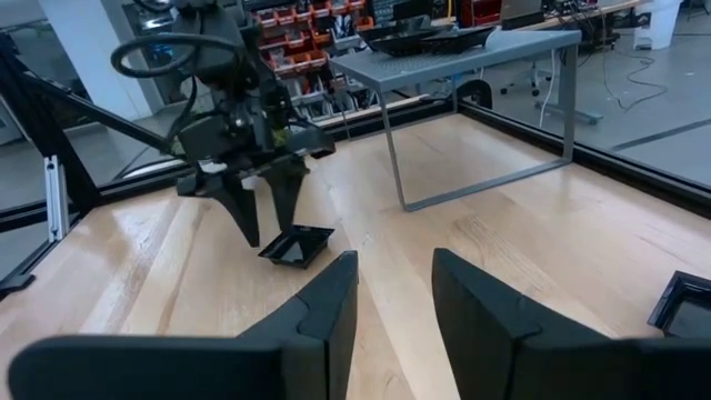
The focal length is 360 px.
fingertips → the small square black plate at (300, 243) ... 0.288 meters
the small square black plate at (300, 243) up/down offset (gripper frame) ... down 0.123 meters
